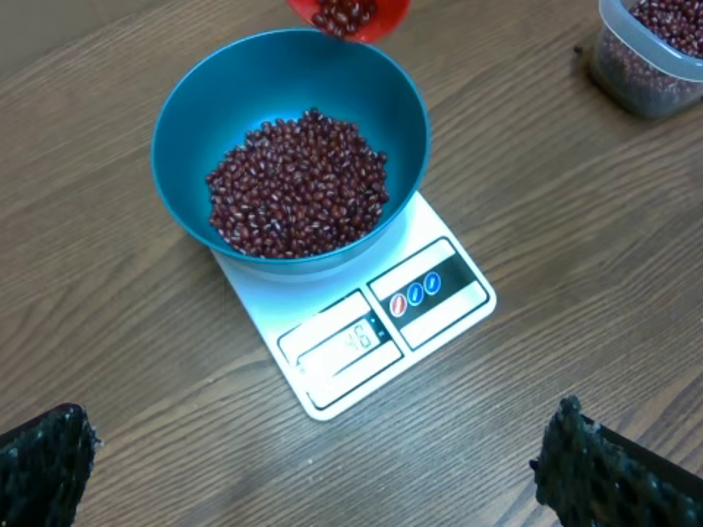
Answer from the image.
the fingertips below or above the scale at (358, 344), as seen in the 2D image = below
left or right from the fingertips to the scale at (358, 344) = right
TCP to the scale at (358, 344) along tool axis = 0.193 metres
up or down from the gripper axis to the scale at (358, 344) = down
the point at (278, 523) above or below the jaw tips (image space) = below
